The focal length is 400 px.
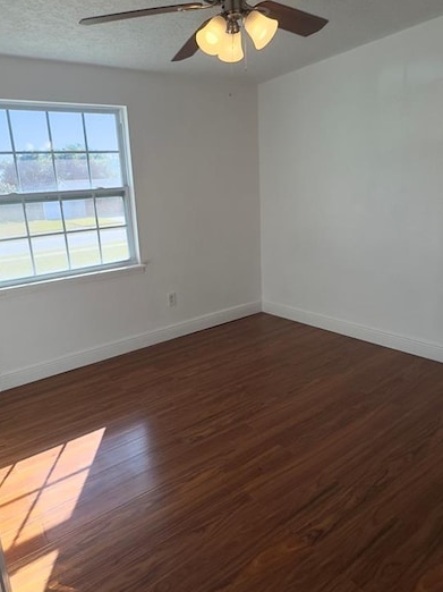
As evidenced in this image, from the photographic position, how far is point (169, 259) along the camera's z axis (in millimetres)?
3607

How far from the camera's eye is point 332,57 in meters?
3.34

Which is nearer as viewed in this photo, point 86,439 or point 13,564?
point 13,564

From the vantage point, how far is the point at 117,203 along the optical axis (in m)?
3.25

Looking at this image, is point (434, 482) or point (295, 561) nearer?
point (295, 561)

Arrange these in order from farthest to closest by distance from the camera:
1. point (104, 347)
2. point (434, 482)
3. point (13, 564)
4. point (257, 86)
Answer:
point (257, 86) > point (104, 347) > point (434, 482) > point (13, 564)

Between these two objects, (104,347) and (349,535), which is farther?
(104,347)

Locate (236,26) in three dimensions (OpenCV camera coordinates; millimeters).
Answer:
(51, -1154, 1731)

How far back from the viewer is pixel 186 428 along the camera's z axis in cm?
240

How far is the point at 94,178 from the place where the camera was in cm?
308

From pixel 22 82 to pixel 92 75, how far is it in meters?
0.53

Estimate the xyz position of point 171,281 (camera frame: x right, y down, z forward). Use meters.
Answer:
(-0.48, -0.13, 3.66)

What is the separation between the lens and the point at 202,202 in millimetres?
3740

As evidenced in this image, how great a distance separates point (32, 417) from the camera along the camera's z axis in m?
2.49

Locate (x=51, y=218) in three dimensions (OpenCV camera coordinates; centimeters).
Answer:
(-131, -59, 291)

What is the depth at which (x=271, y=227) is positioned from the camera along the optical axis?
4.18 metres

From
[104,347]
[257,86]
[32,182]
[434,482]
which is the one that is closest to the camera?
[434,482]

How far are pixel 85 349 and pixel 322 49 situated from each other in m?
2.97

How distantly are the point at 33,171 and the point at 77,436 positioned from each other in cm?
188

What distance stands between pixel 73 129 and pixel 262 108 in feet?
6.22

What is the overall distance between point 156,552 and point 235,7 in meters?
2.21

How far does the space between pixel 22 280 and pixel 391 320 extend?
2.95 m

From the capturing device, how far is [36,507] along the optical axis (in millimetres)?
1786
